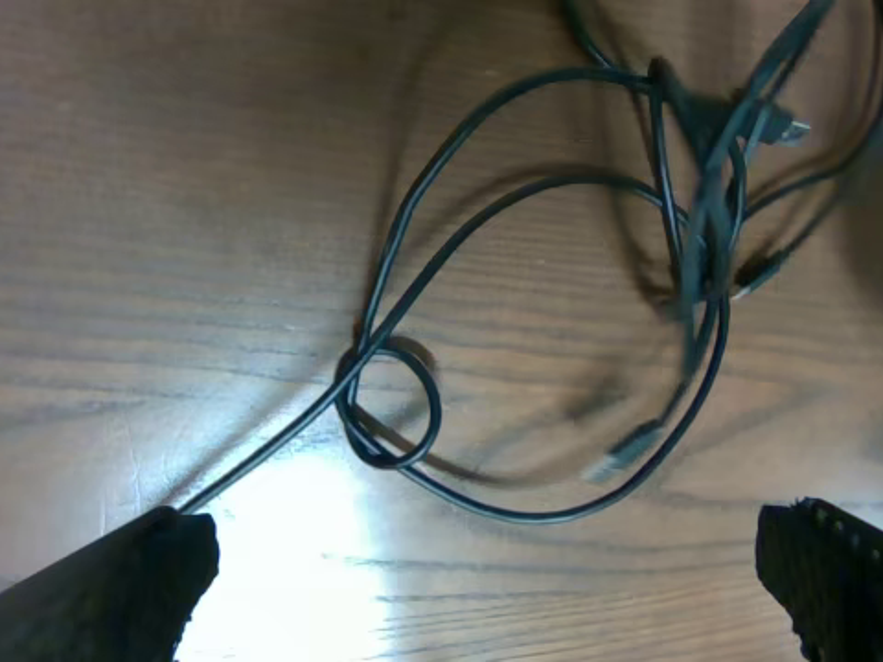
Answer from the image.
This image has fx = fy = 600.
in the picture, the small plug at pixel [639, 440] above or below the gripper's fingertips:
Above.
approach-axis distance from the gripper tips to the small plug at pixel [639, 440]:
15cm.
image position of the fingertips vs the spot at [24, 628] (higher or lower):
Higher.
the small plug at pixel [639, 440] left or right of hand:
Right.
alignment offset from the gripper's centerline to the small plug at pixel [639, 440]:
Right: 7cm, down: 9cm.
